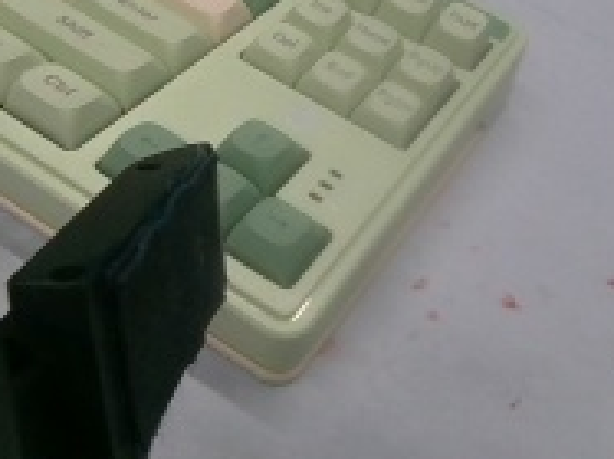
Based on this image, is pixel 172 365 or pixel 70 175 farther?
pixel 70 175

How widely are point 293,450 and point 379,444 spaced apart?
2.0 centimetres

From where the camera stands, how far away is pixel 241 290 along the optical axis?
6.59 inches

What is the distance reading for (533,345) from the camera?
198 mm

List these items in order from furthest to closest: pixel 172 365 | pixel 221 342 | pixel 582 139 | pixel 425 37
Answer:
pixel 582 139
pixel 425 37
pixel 221 342
pixel 172 365

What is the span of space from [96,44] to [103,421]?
0.147m

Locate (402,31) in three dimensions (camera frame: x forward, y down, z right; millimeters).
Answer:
(230, -66, 32)

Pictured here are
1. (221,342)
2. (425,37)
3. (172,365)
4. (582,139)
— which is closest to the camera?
(172,365)

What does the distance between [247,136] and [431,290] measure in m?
0.068

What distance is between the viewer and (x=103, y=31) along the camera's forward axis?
7.95 inches

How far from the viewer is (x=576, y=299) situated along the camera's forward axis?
0.692 feet

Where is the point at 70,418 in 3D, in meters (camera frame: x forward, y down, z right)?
(0.074, 0.018, -0.022)

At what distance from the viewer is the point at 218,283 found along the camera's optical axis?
0.104 metres

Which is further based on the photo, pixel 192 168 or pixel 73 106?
pixel 73 106

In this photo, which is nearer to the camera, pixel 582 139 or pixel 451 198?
pixel 451 198

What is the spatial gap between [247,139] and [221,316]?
4.7 centimetres

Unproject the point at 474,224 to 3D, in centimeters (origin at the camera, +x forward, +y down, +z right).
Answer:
(22.3, -0.2, 5.3)

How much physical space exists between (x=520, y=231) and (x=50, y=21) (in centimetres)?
15.1

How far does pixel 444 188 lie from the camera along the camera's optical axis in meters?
0.231

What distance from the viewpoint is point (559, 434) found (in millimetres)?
182

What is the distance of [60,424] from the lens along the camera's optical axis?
0.074 meters

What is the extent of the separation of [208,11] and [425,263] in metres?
0.099

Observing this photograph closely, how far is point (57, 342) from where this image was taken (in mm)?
71
